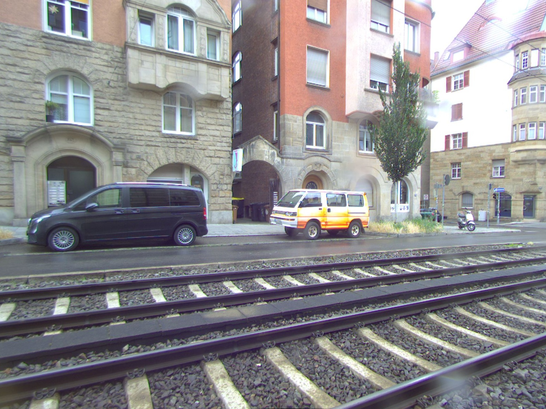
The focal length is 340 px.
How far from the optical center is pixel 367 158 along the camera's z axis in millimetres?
20612

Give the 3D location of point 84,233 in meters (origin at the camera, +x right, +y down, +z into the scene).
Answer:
(-5.20, 0.78, 9.63)

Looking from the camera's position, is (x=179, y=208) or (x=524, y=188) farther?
(x=524, y=188)

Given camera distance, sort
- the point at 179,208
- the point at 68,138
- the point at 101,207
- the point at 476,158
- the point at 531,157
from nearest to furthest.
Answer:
the point at 101,207 < the point at 179,208 < the point at 68,138 < the point at 531,157 < the point at 476,158

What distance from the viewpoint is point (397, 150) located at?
1716cm

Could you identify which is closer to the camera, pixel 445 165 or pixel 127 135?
pixel 127 135

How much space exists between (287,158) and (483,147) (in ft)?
89.4

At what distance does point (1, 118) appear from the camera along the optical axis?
1252 cm

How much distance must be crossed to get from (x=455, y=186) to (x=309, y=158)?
86.9ft

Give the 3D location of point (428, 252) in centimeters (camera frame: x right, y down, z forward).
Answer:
(448, 133, 939)

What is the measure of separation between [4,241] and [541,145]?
38.9 m

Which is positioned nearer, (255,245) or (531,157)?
(255,245)

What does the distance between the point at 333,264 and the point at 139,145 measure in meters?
10.4

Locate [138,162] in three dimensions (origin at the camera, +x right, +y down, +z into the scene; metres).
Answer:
(-5.65, -1.70, 14.58)

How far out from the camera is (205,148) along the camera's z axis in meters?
15.9

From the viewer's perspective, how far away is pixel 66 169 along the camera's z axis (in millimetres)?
13897

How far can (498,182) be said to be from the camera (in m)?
33.1

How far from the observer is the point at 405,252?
9846mm

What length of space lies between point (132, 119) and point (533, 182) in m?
34.6

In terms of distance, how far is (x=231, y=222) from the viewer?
16.1 meters

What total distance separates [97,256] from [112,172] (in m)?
5.27

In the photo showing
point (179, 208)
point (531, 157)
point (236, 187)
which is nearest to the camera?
point (179, 208)

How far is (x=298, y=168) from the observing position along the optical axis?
1829 cm
